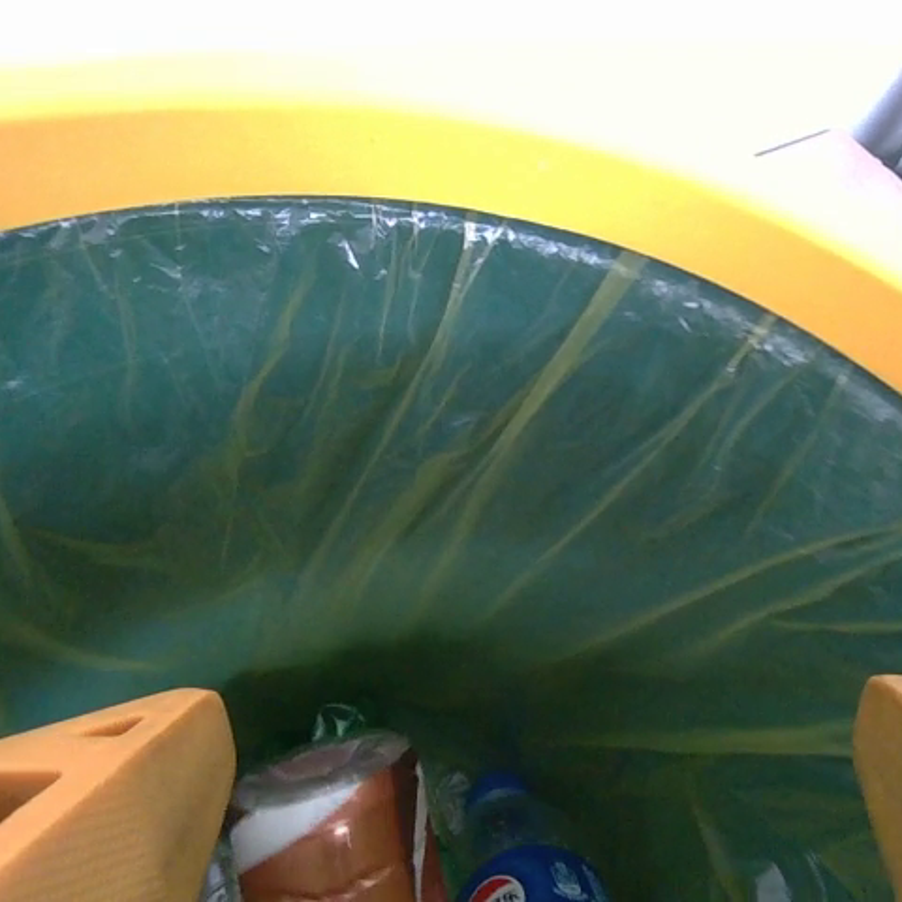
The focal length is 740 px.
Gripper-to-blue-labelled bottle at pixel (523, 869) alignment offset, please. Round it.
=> 0 centimeters left, 18 centimeters down
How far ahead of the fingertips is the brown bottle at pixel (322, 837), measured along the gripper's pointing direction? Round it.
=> 7 centimeters
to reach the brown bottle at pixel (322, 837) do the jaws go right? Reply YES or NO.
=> NO
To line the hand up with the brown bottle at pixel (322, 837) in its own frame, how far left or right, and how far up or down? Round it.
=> 6 centimeters left, 12 centimeters down
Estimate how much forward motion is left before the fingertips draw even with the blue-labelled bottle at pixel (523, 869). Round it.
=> 10 centimeters
